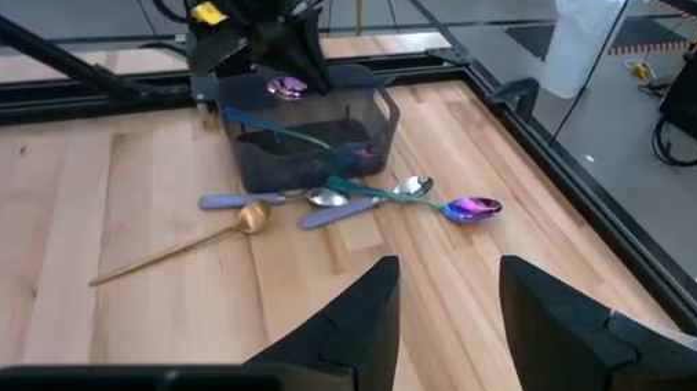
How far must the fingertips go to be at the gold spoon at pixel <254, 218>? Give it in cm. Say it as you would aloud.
forty-one centimetres
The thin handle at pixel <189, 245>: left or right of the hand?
left
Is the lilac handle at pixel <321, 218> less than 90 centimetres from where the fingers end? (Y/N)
Y
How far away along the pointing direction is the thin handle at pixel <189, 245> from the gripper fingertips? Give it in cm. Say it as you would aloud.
thirty-one centimetres
